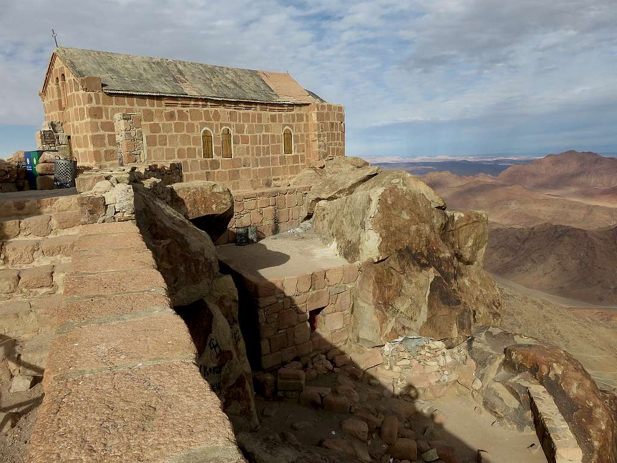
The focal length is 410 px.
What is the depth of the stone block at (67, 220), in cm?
383.0
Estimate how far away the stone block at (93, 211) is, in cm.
383.6
